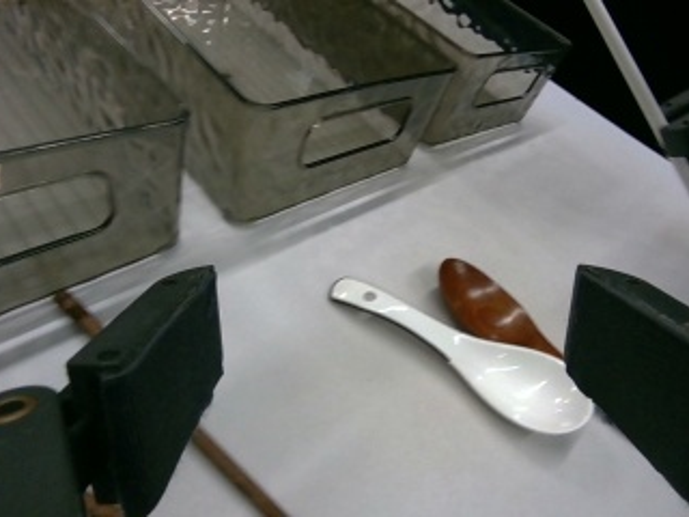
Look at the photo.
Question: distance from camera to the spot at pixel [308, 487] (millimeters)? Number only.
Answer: 179

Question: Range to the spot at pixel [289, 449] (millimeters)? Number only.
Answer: 187

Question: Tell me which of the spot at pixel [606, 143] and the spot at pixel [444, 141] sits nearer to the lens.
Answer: spot at pixel [444, 141]

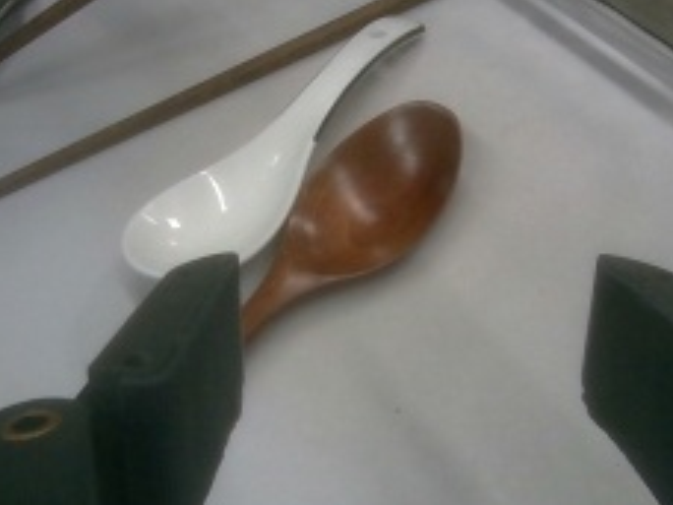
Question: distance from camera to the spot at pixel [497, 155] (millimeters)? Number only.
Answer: 207

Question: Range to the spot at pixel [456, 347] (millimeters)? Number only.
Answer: 179

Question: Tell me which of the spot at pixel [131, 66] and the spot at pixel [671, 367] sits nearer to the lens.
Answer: spot at pixel [671, 367]

